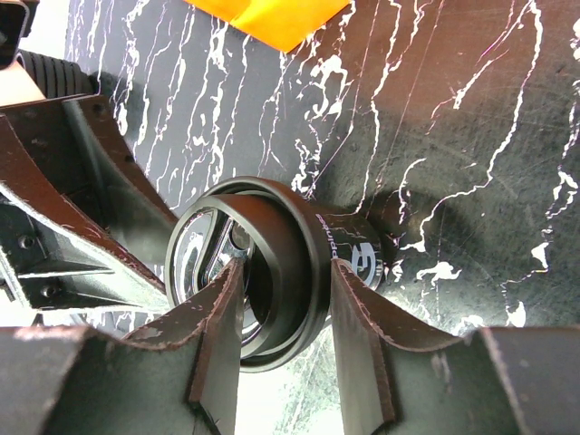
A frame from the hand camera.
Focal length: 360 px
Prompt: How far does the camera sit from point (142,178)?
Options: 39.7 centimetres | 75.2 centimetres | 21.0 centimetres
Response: 21.0 centimetres

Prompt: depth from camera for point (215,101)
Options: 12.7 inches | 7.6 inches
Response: 12.7 inches

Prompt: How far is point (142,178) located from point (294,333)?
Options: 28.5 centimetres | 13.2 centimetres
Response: 13.2 centimetres

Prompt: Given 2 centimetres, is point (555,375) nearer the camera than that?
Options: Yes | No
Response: No

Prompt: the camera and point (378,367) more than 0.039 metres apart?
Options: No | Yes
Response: Yes

